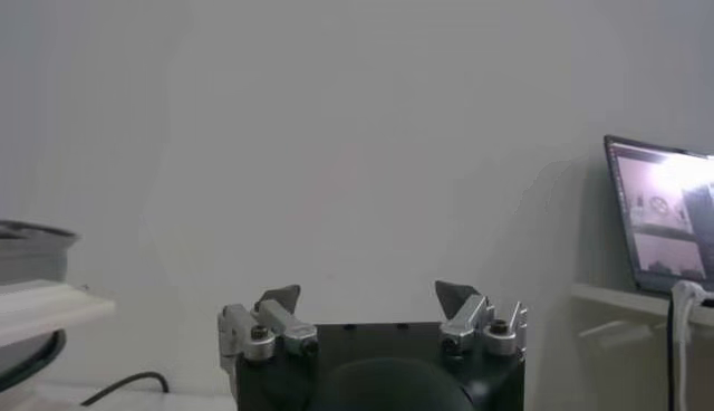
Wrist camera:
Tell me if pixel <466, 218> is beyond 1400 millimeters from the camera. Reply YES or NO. NO
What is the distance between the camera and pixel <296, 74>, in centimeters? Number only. 56.8
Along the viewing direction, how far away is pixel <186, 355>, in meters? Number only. 0.518
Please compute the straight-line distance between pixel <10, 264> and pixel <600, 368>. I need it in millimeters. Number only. 798
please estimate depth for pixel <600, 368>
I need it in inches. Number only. 25.3
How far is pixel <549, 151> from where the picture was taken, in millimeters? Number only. 652
